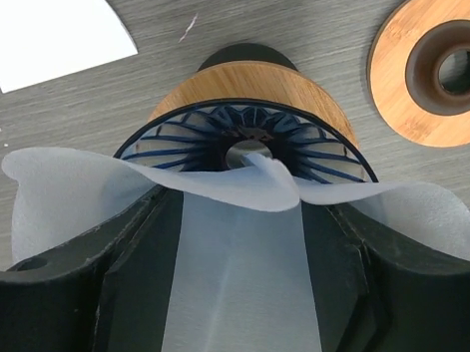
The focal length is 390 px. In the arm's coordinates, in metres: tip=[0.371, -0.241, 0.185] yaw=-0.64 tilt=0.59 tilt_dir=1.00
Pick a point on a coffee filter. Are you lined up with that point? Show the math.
Coffee filter: pixel (232, 282)
Where the gripper would land: (255, 106)
Offset right in the image ≈ -0.005 m
Offset up in the image ≈ -0.036 m
Image right, in the arm's axes = (cos(yaw), sin(yaw)) = (cos(-0.64), sin(-0.64)) = (0.802, -0.597)
Image up, in the arm's axes = (-sin(yaw), cos(yaw)) = (0.597, 0.802)
Move = offset right × image right + offset up × image up = -0.005 × (0.802, -0.597) + (-0.036) × (0.597, 0.802) = (-0.026, -0.026) m
Goal = tip + move = (0.371, -0.241) + (-0.026, -0.026) = (0.345, -0.267) m
Length of the move = √((-0.026)² + (-0.026)²) = 0.037 m
Lined up (within 0.02 m)? 0.037 ≥ 0.02, so no
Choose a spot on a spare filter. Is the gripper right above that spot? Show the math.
Spare filter: pixel (32, 8)
Where the gripper would land: (255, 106)
Offset right in the image ≈ -0.169 m
Offset up in the image ≈ 0.075 m
Image right, in the arm's axes = (cos(yaw), sin(yaw)) = (cos(-0.64), sin(-0.64)) = (0.802, -0.597)
Image up, in the arm's axes = (-sin(yaw), cos(yaw)) = (0.597, 0.802)
Move = offset right × image right + offset up × image up = -0.169 × (0.802, -0.597) + 0.075 × (0.597, 0.802) = (-0.091, 0.161) m
Goal = tip + move = (0.371, -0.241) + (-0.091, 0.161) = (0.280, -0.080) m
Length of the move = √((-0.091)² + 0.161²) = 0.185 m
Lined up (within 0.02 m)? 0.185 ≥ 0.02, so no
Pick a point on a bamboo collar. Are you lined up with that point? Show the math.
Bamboo collar: pixel (241, 88)
Where the gripper would land: (255, 106)
Offset right in the image ≈ -0.002 m
Offset up in the image ≈ 0.037 m
Image right, in the arm's axes = (cos(yaw), sin(yaw)) = (cos(-0.64), sin(-0.64)) = (0.802, -0.597)
Image up, in the arm's axes = (-sin(yaw), cos(yaw)) = (0.597, 0.802)
Move = offset right × image right + offset up × image up = -0.002 × (0.802, -0.597) + 0.037 × (0.597, 0.802) = (0.020, 0.031) m
Goal = tip + move = (0.371, -0.241) + (0.020, 0.031) = (0.391, -0.210) m
Length of the move = √(0.020² + 0.031²) = 0.037 m
Lined up (within 0.02 m)? 0.037 ≥ 0.02, so no
